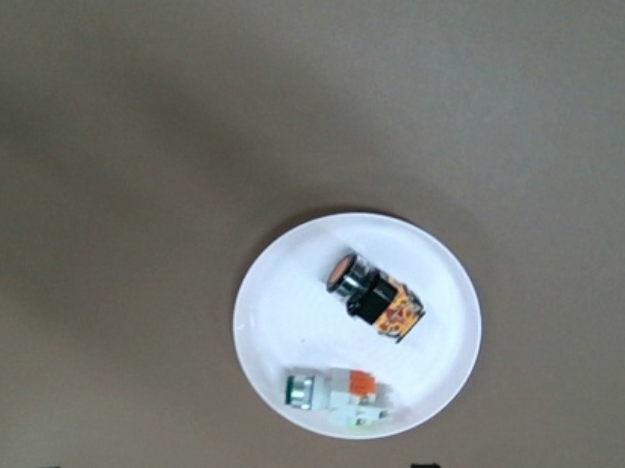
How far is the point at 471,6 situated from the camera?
0.40 meters

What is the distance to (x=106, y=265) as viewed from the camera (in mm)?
456

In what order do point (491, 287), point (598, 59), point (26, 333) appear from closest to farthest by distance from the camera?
point (598, 59) → point (491, 287) → point (26, 333)

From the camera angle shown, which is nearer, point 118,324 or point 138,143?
point 138,143

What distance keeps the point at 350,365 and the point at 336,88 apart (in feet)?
0.69

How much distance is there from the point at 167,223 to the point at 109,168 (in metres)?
0.06

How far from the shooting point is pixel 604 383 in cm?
45.8

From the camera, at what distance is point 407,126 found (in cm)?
41.8

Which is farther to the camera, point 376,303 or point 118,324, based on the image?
point 118,324

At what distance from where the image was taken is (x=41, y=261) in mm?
458

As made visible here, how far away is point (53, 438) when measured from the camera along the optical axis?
500mm

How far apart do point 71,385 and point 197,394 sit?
0.363 ft

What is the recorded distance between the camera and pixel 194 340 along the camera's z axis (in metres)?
0.47

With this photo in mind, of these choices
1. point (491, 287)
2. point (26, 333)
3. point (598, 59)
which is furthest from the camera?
point (26, 333)

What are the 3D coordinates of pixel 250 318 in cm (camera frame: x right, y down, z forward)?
(-4.9, 6.6, 45.1)

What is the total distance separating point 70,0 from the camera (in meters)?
0.41

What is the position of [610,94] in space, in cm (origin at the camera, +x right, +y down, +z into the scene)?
(19.8, -9.2, 40.6)

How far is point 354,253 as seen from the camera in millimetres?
435

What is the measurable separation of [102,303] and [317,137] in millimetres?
218

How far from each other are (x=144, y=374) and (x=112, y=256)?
0.343ft

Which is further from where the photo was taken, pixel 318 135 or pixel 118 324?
pixel 118 324

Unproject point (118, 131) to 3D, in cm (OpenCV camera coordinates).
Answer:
(-14.3, -7.6, 42.9)

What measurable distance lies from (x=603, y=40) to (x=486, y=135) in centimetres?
9.2
